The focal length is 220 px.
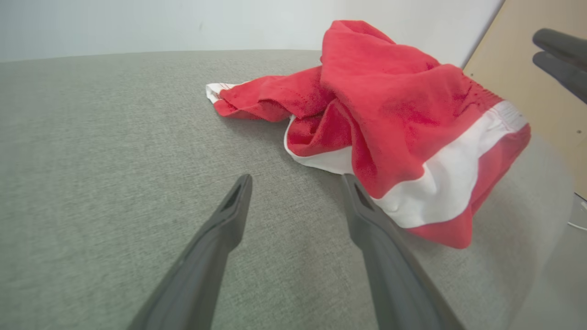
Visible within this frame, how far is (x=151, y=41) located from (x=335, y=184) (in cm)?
50.3

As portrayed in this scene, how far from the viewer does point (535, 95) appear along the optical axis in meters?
0.892

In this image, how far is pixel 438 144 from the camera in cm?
13.8

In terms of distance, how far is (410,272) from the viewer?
0.063 metres

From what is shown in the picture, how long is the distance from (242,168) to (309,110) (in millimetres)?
66

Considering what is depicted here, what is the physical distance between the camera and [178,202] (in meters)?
0.137

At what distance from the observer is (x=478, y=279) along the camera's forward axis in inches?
6.10

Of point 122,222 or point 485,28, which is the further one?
point 485,28

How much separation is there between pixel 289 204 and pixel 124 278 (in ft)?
0.329

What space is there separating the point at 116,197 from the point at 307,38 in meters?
0.642

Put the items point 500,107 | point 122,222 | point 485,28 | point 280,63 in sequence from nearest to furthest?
point 122,222 → point 500,107 → point 280,63 → point 485,28

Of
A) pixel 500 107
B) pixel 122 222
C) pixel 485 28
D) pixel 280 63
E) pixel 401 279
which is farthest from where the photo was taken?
pixel 485 28

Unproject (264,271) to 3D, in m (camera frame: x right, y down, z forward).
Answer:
(-0.017, 0.054, 0.126)

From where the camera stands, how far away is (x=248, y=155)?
0.577 ft

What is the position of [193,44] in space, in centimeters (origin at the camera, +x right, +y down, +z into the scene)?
(-22.4, -29.1, 48.0)

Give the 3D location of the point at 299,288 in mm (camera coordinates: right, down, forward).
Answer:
(3, 63, 124)

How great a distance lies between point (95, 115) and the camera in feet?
0.566

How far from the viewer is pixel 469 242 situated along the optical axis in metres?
0.138

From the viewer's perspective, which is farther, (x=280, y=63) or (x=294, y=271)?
(x=280, y=63)

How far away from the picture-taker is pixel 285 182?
167 mm

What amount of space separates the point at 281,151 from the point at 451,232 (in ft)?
0.436

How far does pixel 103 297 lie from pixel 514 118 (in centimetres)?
27.0

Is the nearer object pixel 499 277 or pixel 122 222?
pixel 122 222
